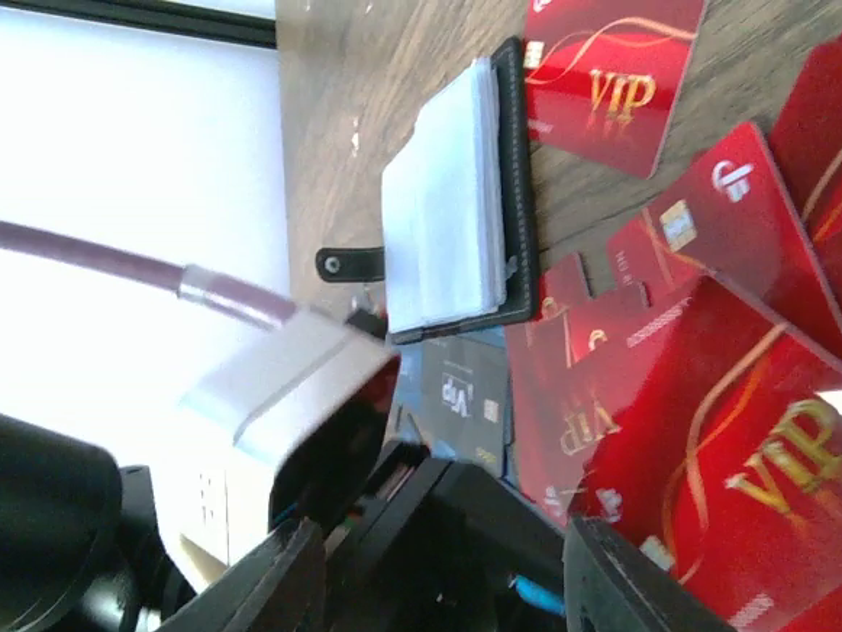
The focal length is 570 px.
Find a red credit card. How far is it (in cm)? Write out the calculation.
Location: (835, 138)
Edges: (835, 42), (835, 232)
Span in pixels = 232 - 42 = 190 px
Physical span ≈ 3.6 cm
Distance from the camera = focal length · physical span / span in pixels = 570 · 3.6 / 190 = 10.8 cm
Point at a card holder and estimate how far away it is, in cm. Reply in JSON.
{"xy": [336, 264], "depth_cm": 34.7}
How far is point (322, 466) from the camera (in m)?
0.120
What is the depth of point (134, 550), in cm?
17.6
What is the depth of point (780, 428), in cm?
11.6
